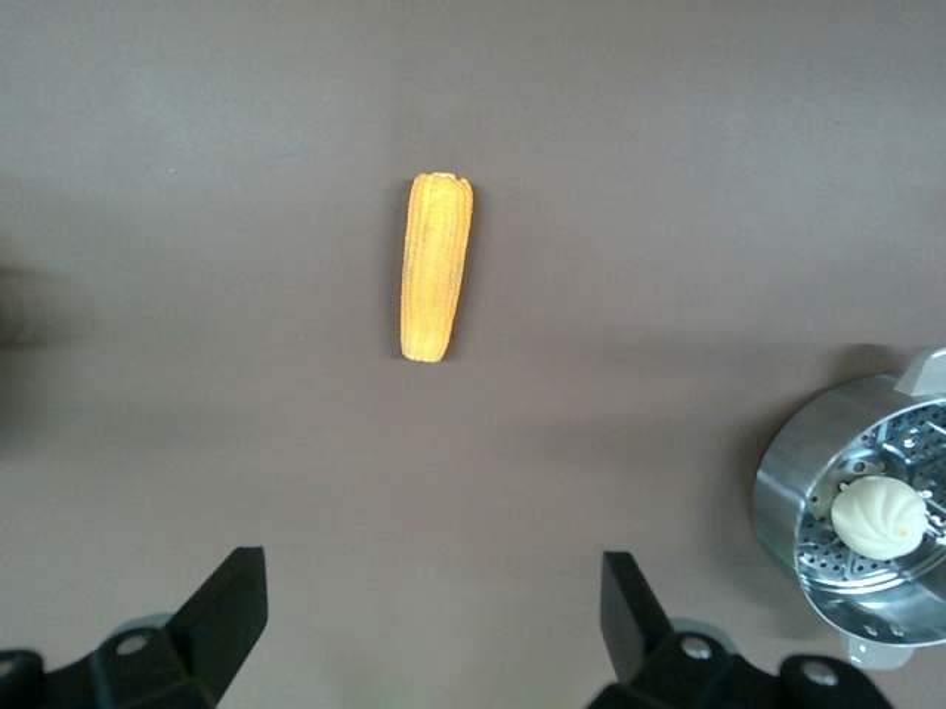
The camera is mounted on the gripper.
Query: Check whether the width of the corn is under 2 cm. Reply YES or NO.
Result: NO
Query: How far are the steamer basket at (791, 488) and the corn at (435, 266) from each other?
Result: 36.2 cm
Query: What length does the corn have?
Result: 15.4 cm
